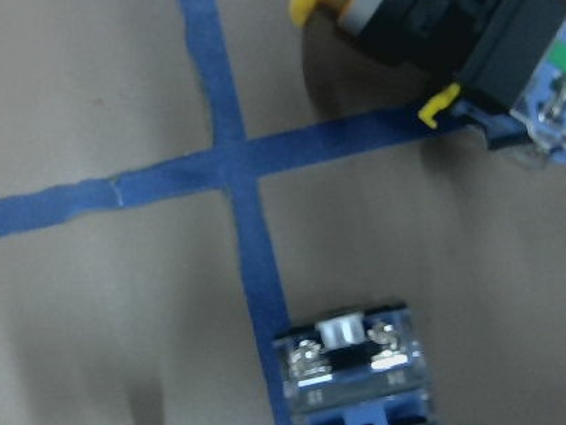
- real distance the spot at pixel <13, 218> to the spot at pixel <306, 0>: 9 cm
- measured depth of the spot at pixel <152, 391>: 17 cm
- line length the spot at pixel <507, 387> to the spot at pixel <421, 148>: 7 cm
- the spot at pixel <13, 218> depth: 17 cm
